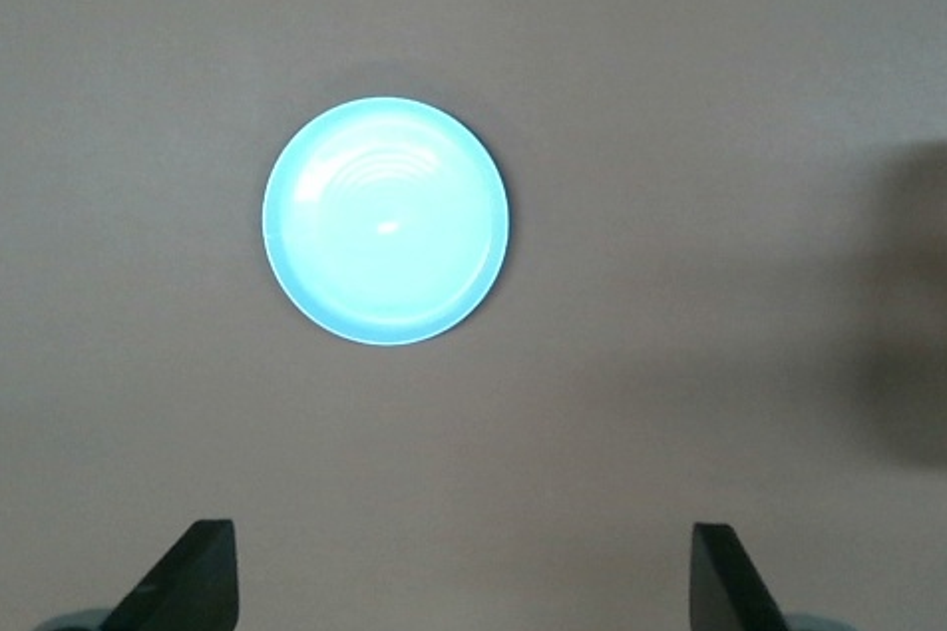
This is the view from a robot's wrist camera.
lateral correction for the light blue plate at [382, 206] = left
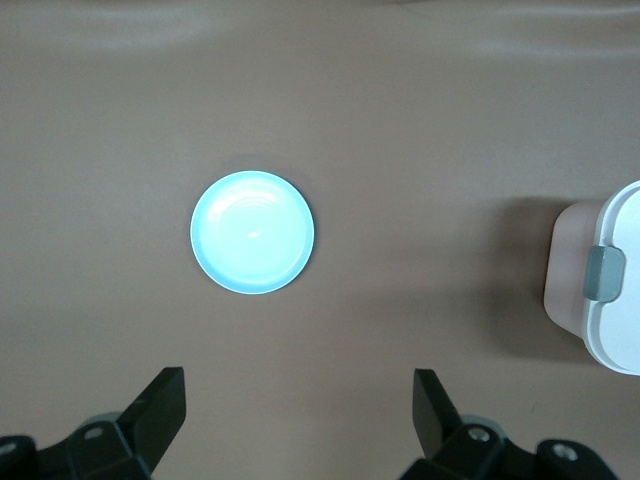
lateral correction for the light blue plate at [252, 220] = left
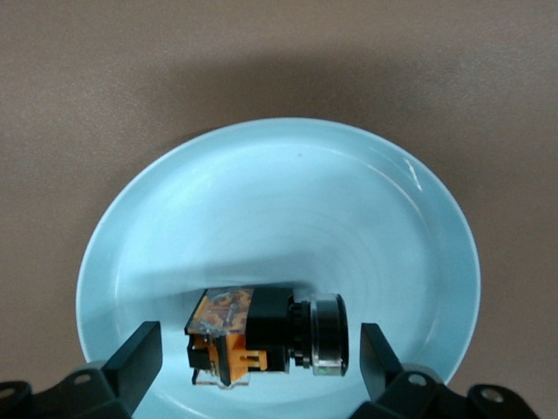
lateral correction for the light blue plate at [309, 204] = right
